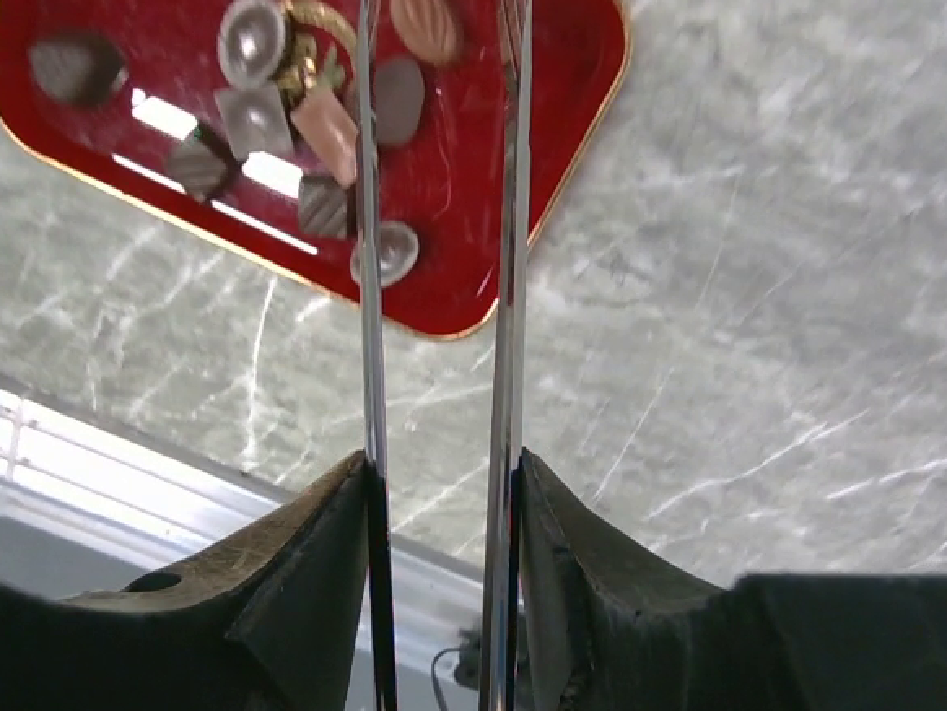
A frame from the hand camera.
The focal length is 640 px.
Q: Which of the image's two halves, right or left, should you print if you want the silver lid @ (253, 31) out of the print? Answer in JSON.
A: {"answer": "right"}
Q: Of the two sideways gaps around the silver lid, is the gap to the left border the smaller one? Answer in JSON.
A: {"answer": "yes"}
